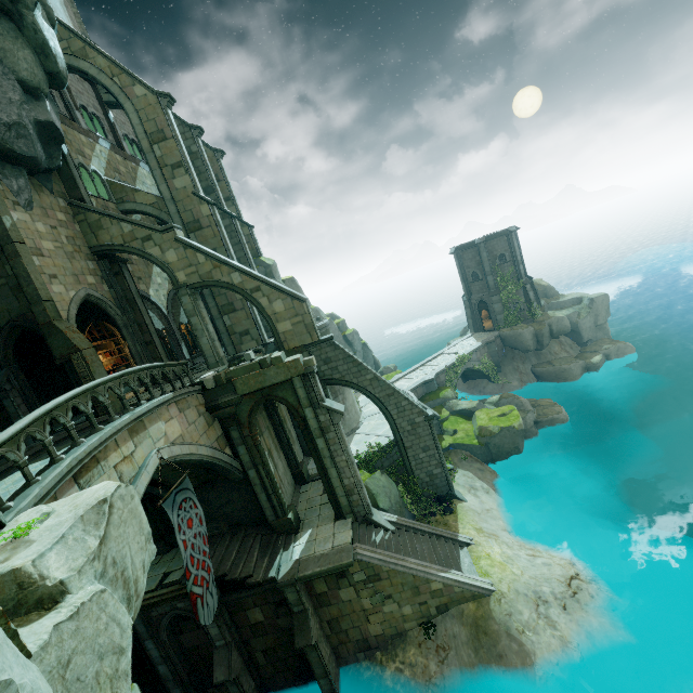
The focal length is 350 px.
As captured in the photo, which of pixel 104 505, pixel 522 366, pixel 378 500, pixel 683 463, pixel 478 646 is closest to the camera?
pixel 104 505

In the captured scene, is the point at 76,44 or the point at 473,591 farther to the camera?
the point at 76,44

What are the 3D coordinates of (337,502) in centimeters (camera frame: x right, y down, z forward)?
(-42, 715, 1584)

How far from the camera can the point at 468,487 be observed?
21.4 metres

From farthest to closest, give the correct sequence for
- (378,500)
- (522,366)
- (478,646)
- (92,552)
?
(522,366) → (378,500) → (478,646) → (92,552)

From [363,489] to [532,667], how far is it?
8433 millimetres

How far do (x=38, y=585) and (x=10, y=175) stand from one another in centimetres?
1700

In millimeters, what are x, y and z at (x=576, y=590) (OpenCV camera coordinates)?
(9421, 9998, 14188)

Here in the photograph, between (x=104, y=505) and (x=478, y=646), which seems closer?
(x=104, y=505)

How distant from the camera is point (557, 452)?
24.7 metres

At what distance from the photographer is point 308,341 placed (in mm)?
18406

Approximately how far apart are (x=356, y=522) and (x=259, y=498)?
4.55 metres

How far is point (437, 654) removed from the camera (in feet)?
44.7

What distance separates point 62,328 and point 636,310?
89170mm

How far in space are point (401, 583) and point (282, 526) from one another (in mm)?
5600

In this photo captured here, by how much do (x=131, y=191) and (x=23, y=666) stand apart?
79.7 feet

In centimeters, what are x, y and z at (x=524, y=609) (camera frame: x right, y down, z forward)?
(699, 1030, 1359)

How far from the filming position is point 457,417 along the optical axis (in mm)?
26984

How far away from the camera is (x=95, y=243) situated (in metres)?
17.5

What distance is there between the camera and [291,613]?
1347cm

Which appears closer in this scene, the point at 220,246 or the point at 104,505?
the point at 104,505

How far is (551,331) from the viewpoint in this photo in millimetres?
35031

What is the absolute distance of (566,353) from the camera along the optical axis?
34.6 m
